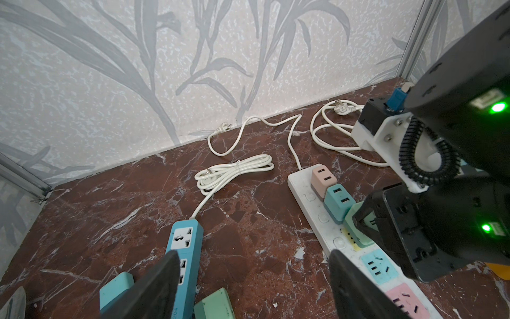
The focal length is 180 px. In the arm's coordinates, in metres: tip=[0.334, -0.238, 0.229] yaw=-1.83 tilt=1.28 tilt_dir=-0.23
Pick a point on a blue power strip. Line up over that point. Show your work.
Blue power strip: pixel (186, 235)
Spot straight below the gripper: below the image
Error right in the image: about -0.138 m
Error up in the image: about 0.108 m
Image right, in the arm's axes = (cos(yaw), sin(yaw)) = (cos(-1.83), sin(-1.83)) = (-0.256, -0.967)
Image up, in the arm's axes = (-sin(yaw), cos(yaw)) = (0.967, -0.256)
Move = error right * image right + error up * image up = -0.138 * (-0.256, -0.967) + 0.108 * (0.967, -0.256) = (0.140, 0.106) m
Goal = tip + move = (0.334, -0.238) + (0.140, 0.106) = (0.474, -0.132) m
Length of the move = sqrt(0.140^2 + 0.106^2) = 0.176 m
Lined up to begin with (within 0.02 m)? 0.176 >= 0.02, so no
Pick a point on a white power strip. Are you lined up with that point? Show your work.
White power strip: pixel (326, 229)
Spot straight below the gripper: below the image
Error right in the image: about 0.098 m
Error up in the image: about 0.099 m
Image right, in the arm's axes = (cos(yaw), sin(yaw)) = (cos(-1.83), sin(-1.83)) = (-0.256, -0.967)
Image up, in the arm's axes = (-sin(yaw), cos(yaw)) = (0.967, -0.256)
Move = error right * image right + error up * image up = 0.098 * (-0.256, -0.967) + 0.099 * (0.967, -0.256) = (0.071, -0.120) m
Goal = tip + move = (0.334, -0.238) + (0.071, -0.120) = (0.405, -0.358) m
Length of the move = sqrt(0.071^2 + (-0.120)^2) = 0.139 m
Lined up (within 0.02 m)? 0.139 >= 0.02, so no
